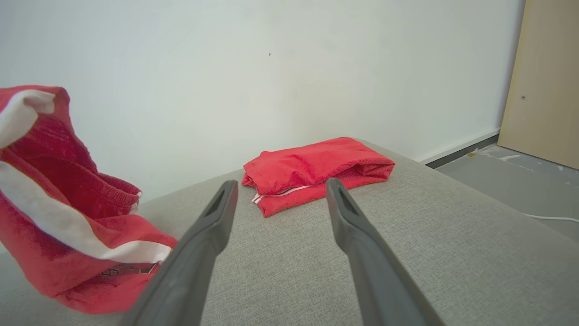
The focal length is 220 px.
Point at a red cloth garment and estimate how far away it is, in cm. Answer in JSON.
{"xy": [288, 173], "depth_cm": 30.8}
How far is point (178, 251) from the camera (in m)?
0.068
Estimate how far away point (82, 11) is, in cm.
40.4
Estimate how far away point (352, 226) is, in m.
0.082
